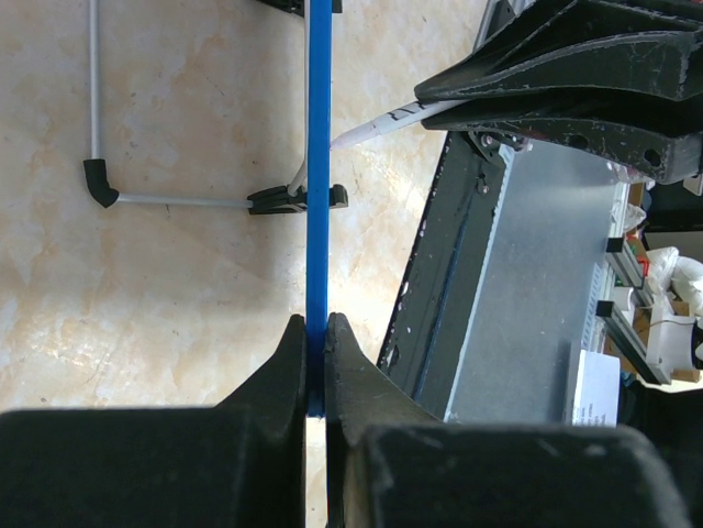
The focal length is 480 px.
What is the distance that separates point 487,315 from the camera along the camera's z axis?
1.844 ft

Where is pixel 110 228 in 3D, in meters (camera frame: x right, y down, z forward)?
(-0.132, -0.020, 0.251)

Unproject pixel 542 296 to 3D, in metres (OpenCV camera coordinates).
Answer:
(0.265, 0.045, 0.682)

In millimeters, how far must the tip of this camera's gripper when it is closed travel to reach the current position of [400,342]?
306

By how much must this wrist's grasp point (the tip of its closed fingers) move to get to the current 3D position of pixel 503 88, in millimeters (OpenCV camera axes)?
(78, -99, 70)

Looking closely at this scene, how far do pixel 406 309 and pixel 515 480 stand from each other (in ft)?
1.392

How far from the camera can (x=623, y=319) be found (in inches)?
35.09

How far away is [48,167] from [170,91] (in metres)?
0.084

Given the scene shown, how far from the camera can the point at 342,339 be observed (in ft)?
0.416

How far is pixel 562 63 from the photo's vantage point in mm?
198

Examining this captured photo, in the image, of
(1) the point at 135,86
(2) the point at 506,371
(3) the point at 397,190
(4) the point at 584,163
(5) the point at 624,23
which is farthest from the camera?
(4) the point at 584,163

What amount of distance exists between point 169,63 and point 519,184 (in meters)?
0.475

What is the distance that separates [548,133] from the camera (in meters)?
0.222

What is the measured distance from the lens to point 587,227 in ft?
2.688

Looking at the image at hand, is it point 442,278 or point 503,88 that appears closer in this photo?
point 503,88

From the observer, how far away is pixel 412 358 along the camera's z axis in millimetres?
460

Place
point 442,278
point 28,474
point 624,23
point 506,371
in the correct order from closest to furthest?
point 28,474 → point 624,23 → point 442,278 → point 506,371

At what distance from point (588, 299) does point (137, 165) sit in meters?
0.778

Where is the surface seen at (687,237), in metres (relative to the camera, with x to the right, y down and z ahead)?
(2.489, -0.200, 3.671)

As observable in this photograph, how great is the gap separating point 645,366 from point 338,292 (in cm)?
91.1

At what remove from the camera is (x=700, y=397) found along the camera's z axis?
1058 millimetres

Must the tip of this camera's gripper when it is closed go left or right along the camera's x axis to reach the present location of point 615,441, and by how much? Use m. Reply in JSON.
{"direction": "right", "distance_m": 0.028}

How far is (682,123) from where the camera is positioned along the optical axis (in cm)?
18.1

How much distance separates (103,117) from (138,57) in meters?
0.042

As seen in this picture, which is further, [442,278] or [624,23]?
[442,278]

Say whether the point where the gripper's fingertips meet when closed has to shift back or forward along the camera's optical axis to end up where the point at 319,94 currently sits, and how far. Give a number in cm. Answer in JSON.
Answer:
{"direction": "back", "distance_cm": 2.9}

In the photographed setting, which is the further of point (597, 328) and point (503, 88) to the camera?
point (597, 328)
